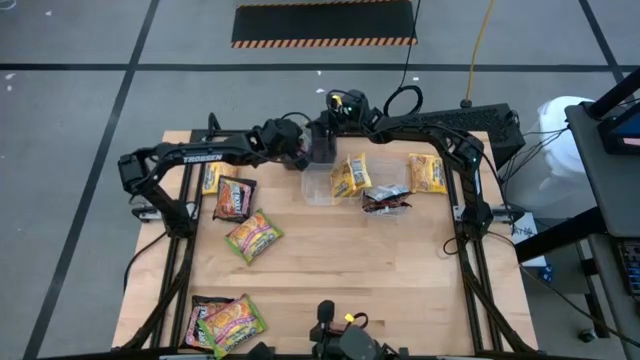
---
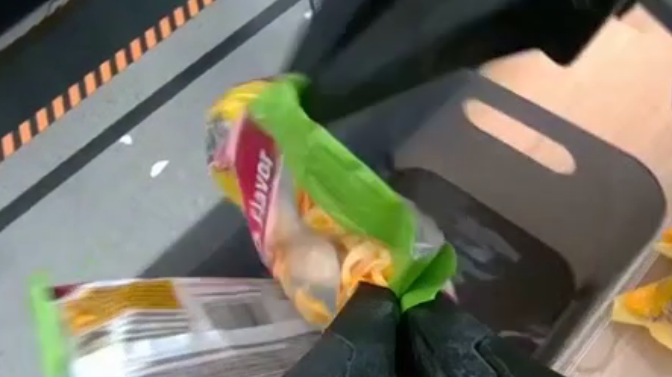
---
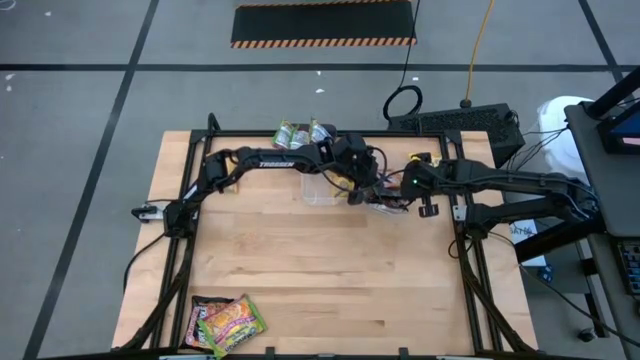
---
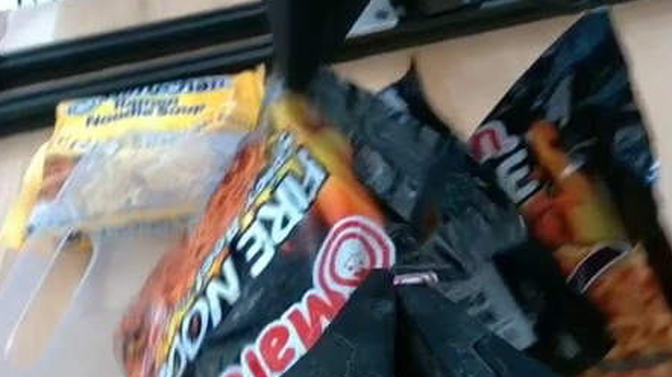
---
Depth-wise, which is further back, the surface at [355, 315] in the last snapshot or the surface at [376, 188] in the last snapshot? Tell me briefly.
the surface at [376, 188] in the last snapshot
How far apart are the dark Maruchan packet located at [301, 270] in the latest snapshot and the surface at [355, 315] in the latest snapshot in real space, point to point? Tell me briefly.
About 4.2 cm apart.
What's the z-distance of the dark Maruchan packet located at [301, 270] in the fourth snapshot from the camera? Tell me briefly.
About 12.1 cm.
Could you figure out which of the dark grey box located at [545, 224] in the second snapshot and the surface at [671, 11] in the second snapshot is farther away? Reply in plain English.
The dark grey box located at [545, 224] in the second snapshot, I'd say.
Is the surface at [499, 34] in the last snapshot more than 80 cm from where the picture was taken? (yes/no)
No.
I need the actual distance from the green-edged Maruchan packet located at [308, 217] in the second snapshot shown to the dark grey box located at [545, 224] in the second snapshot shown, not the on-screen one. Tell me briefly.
Approximately 19.7 cm.
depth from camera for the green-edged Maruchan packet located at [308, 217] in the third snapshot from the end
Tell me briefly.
Around 10.1 cm.
